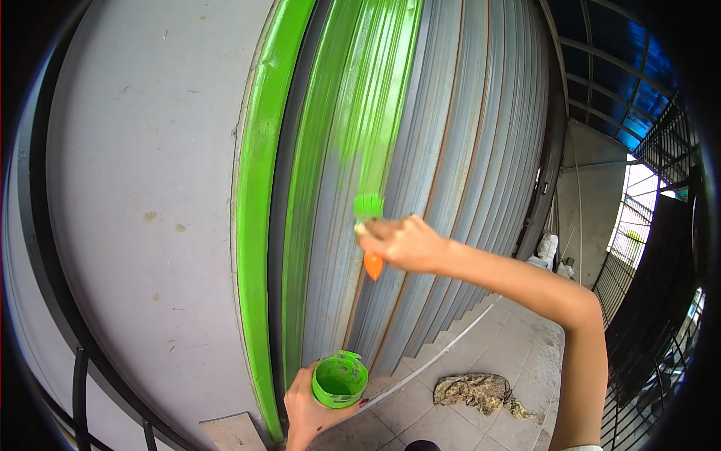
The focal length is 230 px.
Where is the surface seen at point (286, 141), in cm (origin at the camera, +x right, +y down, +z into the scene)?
(-9.2, -11.9, 27.3)

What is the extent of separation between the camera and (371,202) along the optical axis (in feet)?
1.29

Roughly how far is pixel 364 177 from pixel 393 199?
136mm

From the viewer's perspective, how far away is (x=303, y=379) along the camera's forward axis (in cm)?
28.5

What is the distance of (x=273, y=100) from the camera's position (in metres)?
0.20

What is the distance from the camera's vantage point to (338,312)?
1.604ft

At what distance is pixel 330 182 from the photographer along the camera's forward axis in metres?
0.40

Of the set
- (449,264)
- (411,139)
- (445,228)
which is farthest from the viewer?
(445,228)

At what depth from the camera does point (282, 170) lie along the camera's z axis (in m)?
0.29

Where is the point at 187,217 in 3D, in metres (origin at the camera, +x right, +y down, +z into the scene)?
(-0.174, -0.016, 0.189)

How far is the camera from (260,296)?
0.28 meters

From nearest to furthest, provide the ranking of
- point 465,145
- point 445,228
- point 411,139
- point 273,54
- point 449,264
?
point 273,54 → point 449,264 → point 411,139 → point 465,145 → point 445,228

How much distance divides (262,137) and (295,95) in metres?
0.10

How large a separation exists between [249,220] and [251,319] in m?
0.14

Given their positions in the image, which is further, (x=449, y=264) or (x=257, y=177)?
(x=449, y=264)

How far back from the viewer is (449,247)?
27.6cm

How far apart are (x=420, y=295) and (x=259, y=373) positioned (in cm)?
53.6

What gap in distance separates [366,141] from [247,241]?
0.25 metres

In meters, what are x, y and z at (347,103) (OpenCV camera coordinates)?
(-0.018, -0.221, 0.348)

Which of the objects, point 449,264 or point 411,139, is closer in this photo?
point 449,264

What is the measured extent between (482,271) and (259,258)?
0.885 feet

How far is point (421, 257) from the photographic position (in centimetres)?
27.5

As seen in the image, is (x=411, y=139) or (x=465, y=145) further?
(x=465, y=145)
